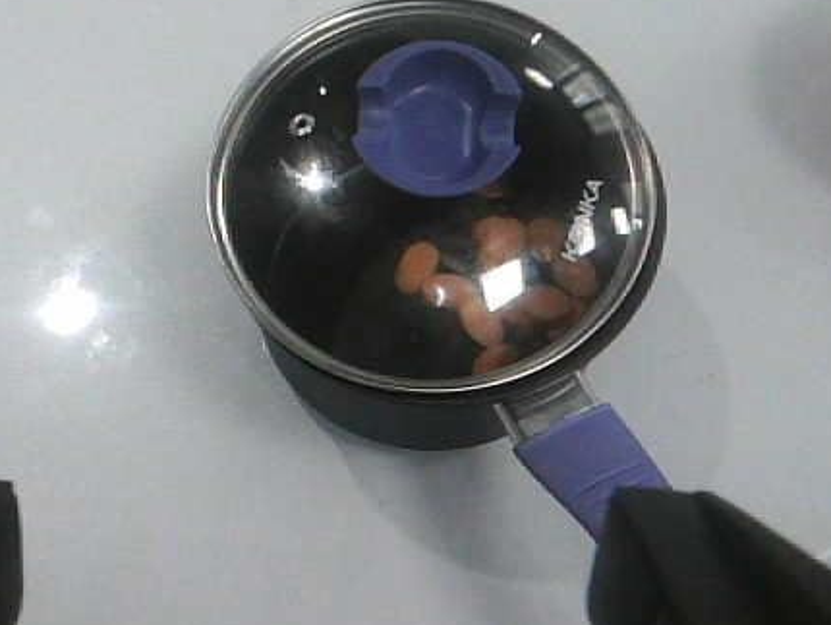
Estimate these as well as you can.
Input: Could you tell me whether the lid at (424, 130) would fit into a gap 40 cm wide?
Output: yep
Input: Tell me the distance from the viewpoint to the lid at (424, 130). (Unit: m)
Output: It's about 0.325 m away.
